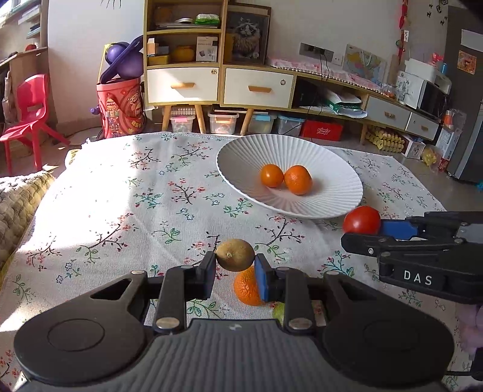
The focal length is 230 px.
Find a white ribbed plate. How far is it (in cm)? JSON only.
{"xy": [336, 192], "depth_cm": 28.8}
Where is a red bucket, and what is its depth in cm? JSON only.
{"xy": [119, 97], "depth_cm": 93.3}
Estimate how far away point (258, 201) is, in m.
0.24
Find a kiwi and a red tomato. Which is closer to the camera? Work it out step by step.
Kiwi: pixel (235, 255), depth ≈ 14.5 cm
Red tomato: pixel (363, 219), depth ≈ 17.1 cm
Compare the depths: 14.5 < 17.1
Answer: kiwi
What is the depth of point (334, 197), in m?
0.28
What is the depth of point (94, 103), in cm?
113.4
